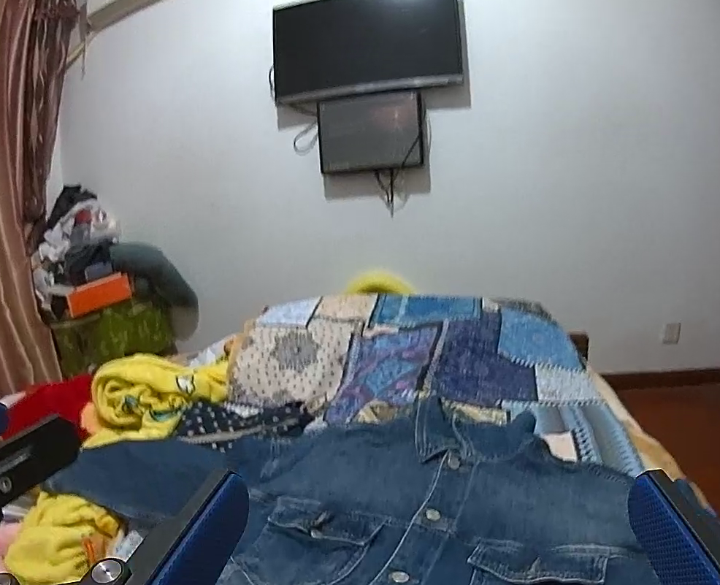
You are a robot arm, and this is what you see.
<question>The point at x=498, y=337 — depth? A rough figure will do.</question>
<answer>It's 0.9 m away.</answer>
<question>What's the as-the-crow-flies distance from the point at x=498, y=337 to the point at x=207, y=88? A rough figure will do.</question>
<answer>approx 1.7 m</answer>
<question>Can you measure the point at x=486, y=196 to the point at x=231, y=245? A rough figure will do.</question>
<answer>Around 1.1 m, point to point.</answer>
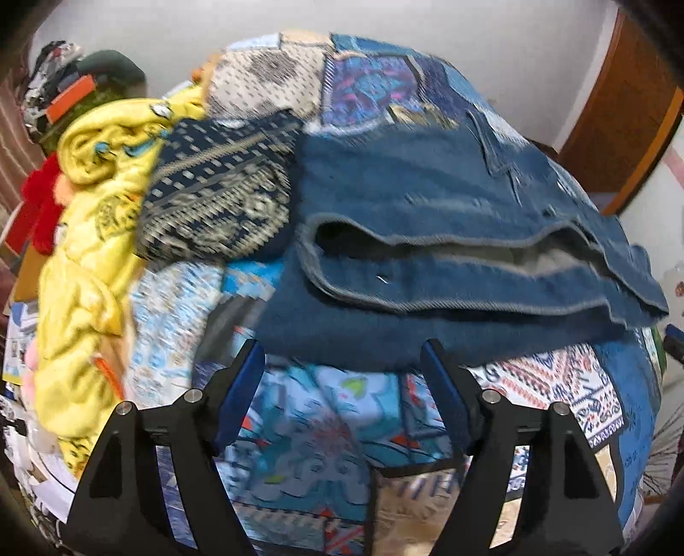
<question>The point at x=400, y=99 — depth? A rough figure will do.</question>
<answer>It's 0.4 m away.</answer>
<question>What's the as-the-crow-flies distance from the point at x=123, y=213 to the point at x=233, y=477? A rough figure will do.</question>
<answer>approx 0.3 m</answer>
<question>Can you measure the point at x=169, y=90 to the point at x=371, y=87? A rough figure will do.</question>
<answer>Around 1.4 m, point to point.</answer>
